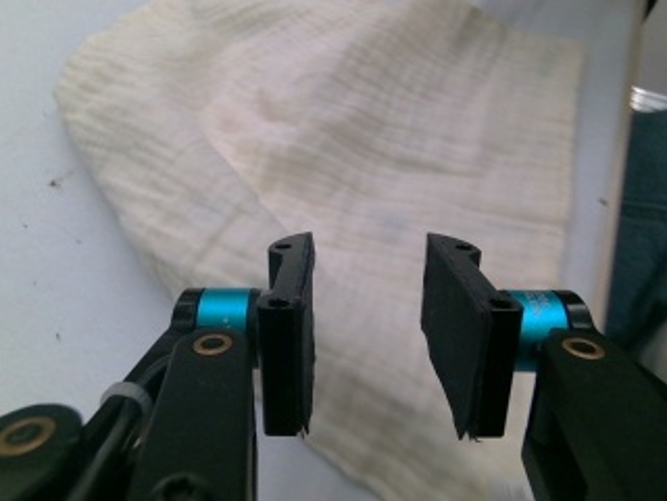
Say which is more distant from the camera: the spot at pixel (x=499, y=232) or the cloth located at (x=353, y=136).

The cloth located at (x=353, y=136)

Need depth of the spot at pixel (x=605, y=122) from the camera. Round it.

25 centimetres

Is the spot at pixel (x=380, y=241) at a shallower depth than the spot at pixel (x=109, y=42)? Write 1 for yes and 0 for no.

1

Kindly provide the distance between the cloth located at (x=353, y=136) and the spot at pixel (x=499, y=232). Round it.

9 centimetres

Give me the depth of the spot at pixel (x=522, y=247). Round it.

21 centimetres

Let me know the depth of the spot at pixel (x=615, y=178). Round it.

23 centimetres

